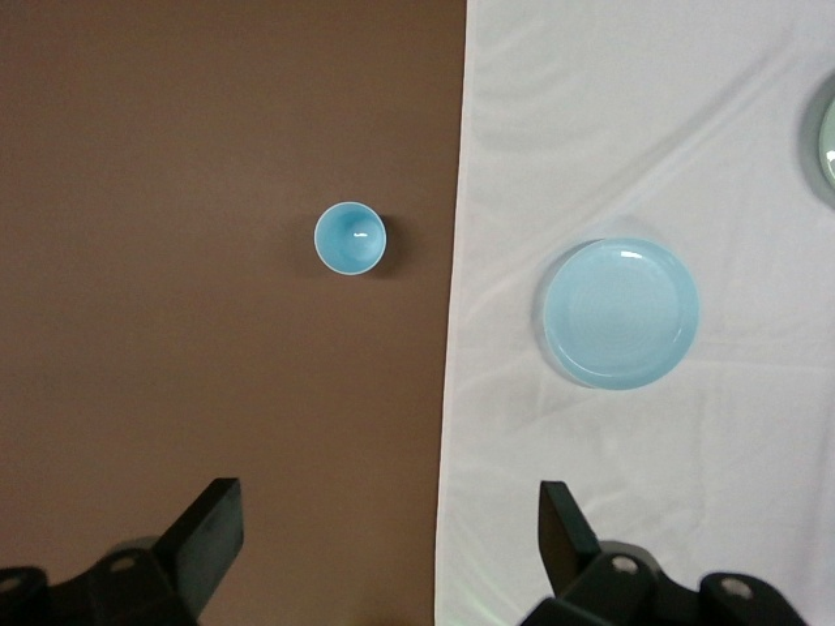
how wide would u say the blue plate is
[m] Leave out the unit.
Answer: 0.198
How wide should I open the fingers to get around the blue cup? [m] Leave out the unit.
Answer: 0.086
